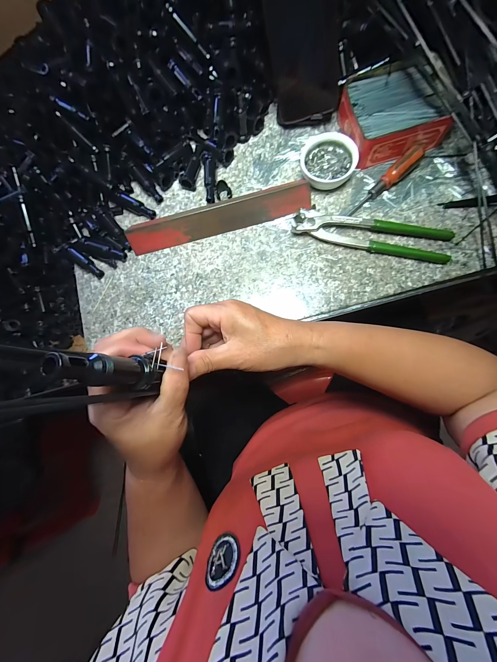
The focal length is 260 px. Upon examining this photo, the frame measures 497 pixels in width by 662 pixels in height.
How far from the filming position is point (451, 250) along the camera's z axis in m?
0.334

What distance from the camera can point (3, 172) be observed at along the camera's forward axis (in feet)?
1.289

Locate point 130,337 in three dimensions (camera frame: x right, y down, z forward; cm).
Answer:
(-8.7, 0.5, 19.1)

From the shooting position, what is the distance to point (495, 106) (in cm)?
29.9

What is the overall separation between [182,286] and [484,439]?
0.360 meters

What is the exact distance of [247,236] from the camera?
369mm

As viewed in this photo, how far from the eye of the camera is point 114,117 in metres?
0.397

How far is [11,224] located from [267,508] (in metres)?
0.492

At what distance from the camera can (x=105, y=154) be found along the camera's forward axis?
38.2 cm

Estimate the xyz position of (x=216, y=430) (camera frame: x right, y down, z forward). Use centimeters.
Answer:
(-6.2, 19.5, 50.6)

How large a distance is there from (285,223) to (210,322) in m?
0.214

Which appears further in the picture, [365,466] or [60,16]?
[60,16]

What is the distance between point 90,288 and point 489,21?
1.922 feet

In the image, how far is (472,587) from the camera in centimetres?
13.9

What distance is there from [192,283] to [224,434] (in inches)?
12.03

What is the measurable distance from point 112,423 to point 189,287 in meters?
0.227

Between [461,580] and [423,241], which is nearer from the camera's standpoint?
[461,580]

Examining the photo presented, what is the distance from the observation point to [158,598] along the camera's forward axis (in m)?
0.218

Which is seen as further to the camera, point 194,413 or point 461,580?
point 194,413

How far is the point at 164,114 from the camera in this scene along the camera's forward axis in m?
0.368

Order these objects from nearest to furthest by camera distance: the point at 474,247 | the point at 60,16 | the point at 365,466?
the point at 365,466 < the point at 474,247 < the point at 60,16

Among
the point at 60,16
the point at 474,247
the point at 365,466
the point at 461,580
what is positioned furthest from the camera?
the point at 60,16

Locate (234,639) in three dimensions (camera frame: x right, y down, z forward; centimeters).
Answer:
(-0.9, 19.2, 16.1)
